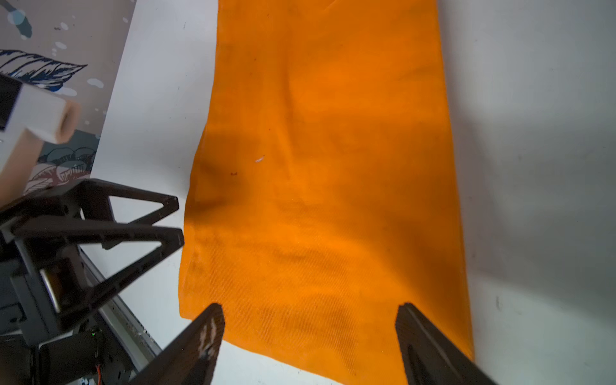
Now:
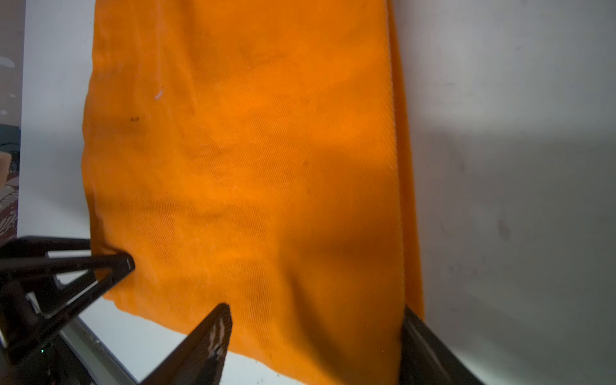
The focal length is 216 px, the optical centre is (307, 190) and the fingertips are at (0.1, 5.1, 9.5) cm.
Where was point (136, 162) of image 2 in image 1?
[231, 207]
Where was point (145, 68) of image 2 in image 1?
[247, 138]
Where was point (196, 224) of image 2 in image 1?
[281, 262]
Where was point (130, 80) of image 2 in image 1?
[235, 146]
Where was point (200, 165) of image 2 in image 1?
[289, 217]
